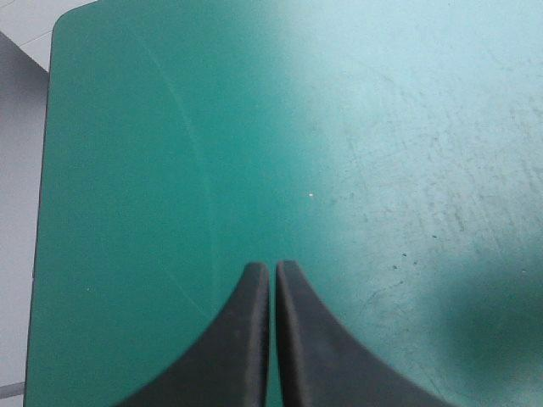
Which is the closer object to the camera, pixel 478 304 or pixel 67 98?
pixel 478 304

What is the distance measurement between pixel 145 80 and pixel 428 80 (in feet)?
0.97

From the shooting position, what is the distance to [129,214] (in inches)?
16.46

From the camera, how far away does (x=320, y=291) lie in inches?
13.95

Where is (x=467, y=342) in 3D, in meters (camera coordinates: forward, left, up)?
(0.319, -0.150, -0.121)

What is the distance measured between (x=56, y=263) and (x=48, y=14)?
83.6cm

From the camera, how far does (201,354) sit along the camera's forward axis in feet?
0.24

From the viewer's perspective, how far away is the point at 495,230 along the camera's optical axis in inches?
13.41

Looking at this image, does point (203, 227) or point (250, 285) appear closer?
point (250, 285)

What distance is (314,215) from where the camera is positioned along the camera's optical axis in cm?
37.7

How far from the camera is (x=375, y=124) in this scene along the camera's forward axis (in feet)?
1.29

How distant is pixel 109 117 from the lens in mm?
462

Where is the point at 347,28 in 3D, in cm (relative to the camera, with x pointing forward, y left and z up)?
(43.3, -8.1, 15.8)

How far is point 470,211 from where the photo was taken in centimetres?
34.9

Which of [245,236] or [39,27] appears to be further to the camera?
[39,27]

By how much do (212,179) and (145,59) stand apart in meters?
0.17

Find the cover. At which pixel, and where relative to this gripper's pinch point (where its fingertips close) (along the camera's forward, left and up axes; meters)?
[170, 127], offset (0.320, 0.103, 0.089)
